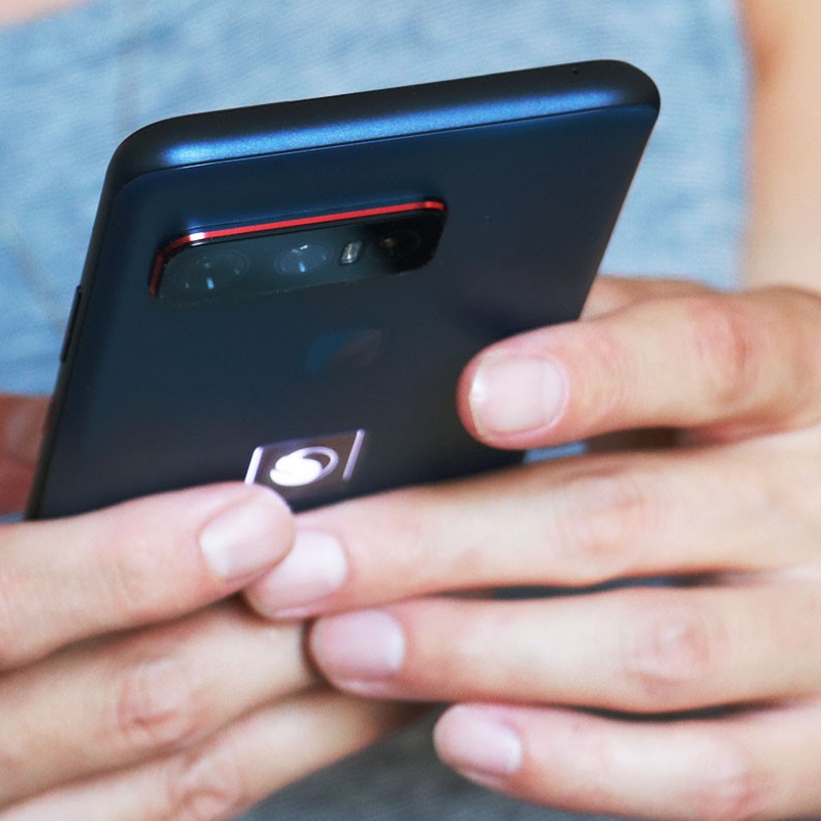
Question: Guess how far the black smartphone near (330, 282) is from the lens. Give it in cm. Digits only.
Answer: 36.3

